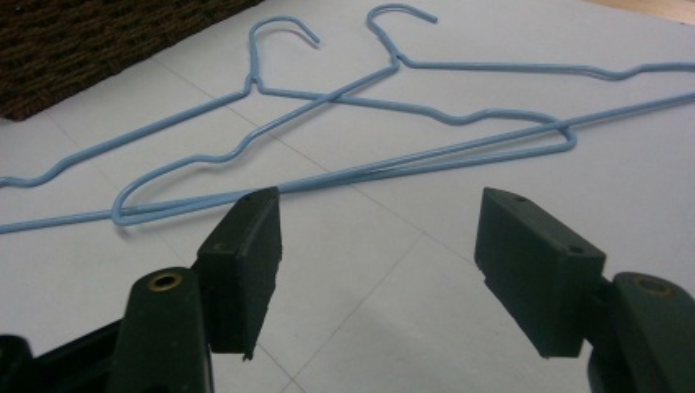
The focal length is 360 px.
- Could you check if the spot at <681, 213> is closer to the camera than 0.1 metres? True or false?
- False
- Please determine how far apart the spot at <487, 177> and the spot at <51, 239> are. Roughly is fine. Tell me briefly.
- approx 0.25 metres
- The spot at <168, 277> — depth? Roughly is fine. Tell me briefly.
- Somewhere near 0.07 metres.
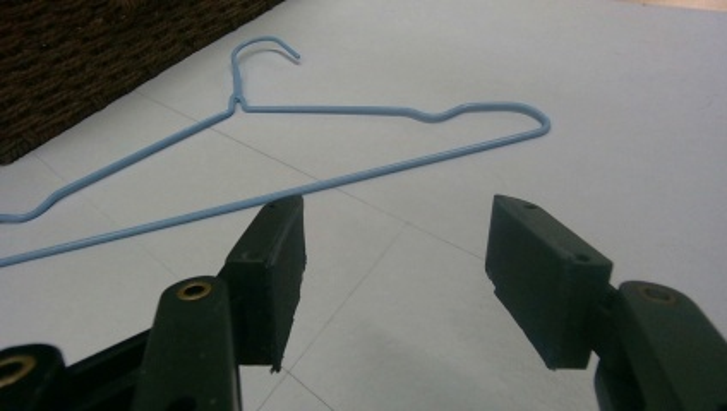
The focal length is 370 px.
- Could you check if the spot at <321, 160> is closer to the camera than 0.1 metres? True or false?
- False
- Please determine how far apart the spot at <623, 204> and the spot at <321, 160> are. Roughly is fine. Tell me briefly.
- approx 0.17 metres
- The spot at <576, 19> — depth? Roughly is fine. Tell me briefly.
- Somewhere near 0.31 metres.
